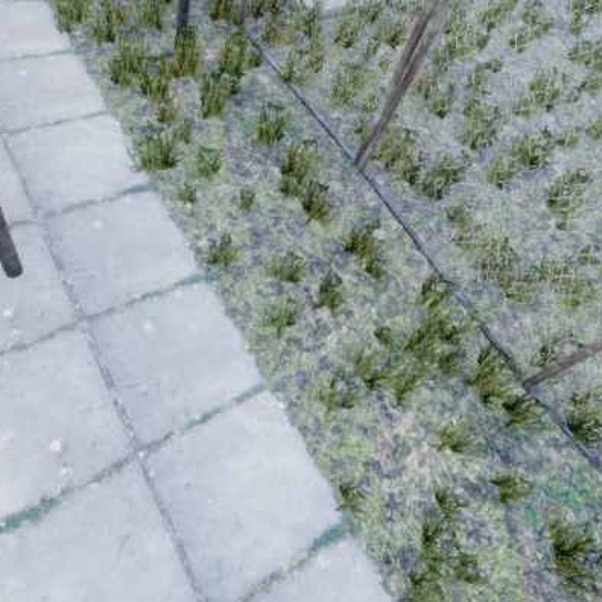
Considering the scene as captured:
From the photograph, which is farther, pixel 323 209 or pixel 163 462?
pixel 323 209

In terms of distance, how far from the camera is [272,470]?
332cm

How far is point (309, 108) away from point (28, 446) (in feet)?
13.4

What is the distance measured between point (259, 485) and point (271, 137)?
9.94 feet

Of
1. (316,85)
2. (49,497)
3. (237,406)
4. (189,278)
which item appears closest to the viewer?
(49,497)

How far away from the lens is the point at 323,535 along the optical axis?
324 centimetres

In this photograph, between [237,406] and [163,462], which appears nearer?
[163,462]

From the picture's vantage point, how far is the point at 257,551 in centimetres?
309

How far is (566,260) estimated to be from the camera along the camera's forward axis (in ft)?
15.2

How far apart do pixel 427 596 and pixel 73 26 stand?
5.92 m

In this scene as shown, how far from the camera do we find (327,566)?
317cm

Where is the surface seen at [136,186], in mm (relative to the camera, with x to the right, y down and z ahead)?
(-1451, -1016, 4058)

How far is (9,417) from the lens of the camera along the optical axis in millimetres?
2993

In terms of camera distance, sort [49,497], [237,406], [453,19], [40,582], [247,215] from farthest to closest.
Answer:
[453,19] → [247,215] → [237,406] → [49,497] → [40,582]

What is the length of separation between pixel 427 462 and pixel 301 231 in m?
2.05

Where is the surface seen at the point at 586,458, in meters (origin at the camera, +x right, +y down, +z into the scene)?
(2.12, 1.14, 4.05)

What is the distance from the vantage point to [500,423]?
3979 mm

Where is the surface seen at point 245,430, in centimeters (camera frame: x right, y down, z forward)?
(-39, 85, 339)

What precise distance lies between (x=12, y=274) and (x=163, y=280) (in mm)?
1075

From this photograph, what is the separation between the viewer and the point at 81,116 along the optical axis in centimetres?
425

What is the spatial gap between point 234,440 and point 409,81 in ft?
10.3

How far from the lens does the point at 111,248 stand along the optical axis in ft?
12.2

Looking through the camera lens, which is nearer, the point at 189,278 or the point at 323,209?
the point at 189,278
